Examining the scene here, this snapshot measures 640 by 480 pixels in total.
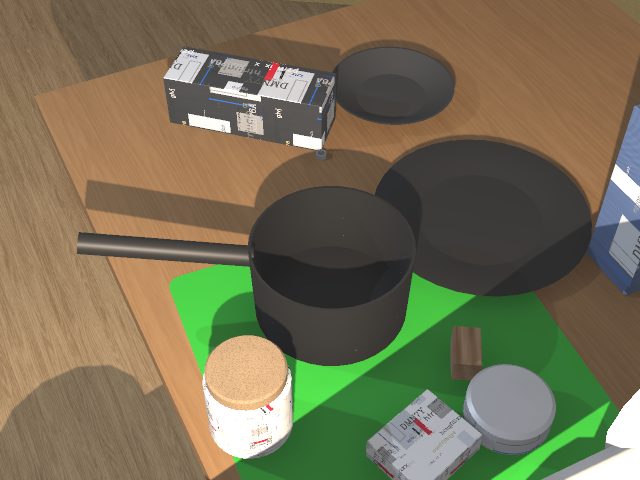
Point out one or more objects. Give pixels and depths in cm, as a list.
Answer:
- block (465,352): 92.0 cm
- can (509,408): 87.0 cm

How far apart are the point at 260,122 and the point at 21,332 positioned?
87.2 cm

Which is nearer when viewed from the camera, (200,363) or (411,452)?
(411,452)

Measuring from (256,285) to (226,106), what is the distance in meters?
0.32

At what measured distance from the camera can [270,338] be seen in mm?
959

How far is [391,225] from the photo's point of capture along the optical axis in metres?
0.98

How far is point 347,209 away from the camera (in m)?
1.00

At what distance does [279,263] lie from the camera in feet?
3.39

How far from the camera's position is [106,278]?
187.9 cm

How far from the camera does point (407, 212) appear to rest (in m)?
1.08

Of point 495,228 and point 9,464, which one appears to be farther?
point 9,464

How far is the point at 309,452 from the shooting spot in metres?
0.88

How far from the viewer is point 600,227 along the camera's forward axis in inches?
39.62

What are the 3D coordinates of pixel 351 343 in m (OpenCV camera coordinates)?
(0.031, 0.103, 0.917)

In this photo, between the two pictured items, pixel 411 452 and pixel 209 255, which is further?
pixel 209 255

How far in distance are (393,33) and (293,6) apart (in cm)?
126.4

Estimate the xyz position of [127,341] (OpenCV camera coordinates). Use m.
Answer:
(-0.371, 0.196, 1.773)

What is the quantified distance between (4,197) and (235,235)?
1.14m
